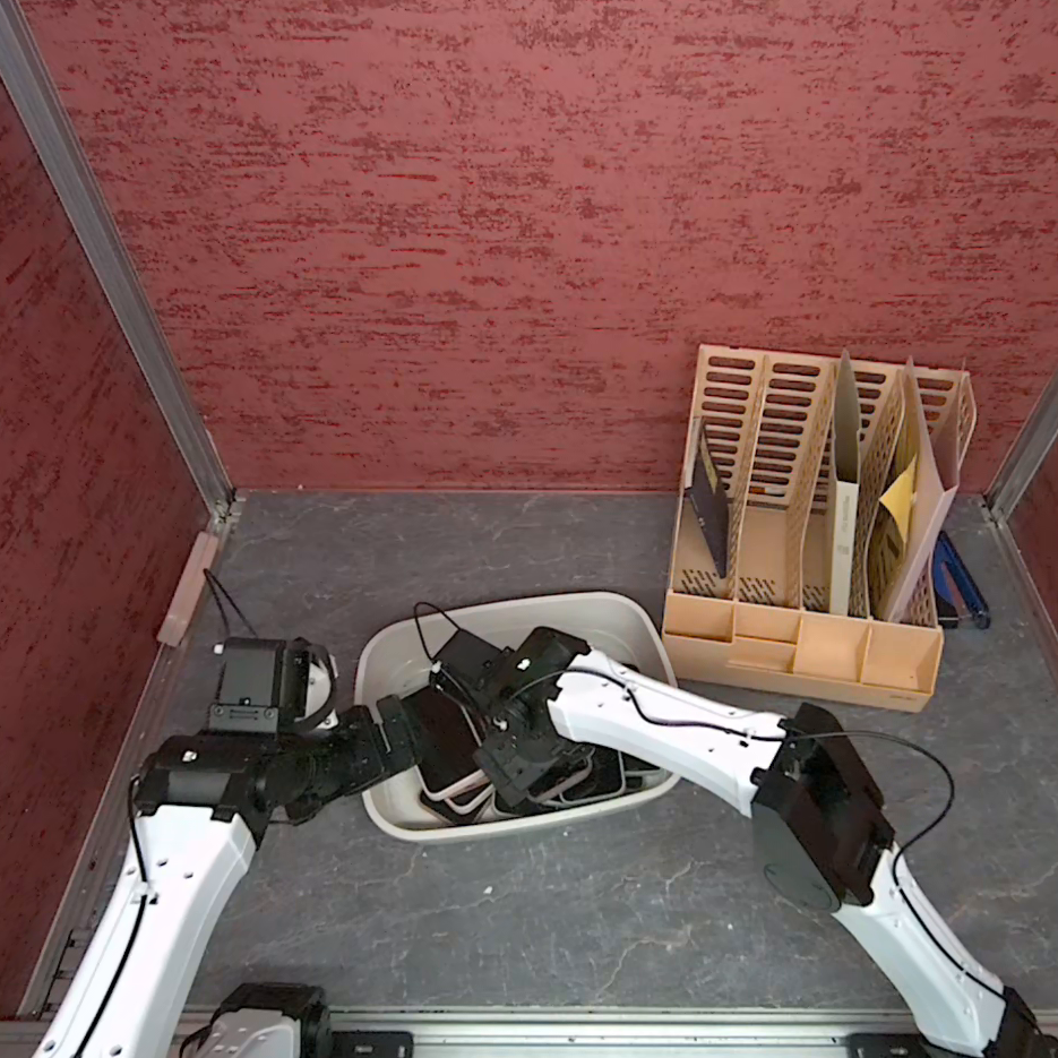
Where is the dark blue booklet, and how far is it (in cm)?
(705, 493), 112.0 cm
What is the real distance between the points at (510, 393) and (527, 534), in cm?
20.8
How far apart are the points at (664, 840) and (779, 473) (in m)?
0.551
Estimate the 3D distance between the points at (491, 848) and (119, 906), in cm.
47.4
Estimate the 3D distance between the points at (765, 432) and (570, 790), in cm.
55.2
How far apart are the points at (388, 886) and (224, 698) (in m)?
0.368
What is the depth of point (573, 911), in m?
0.861
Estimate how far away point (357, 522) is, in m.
1.204
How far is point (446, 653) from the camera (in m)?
0.739
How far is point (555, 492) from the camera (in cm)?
126.2
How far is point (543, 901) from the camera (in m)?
0.862
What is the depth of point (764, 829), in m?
0.548
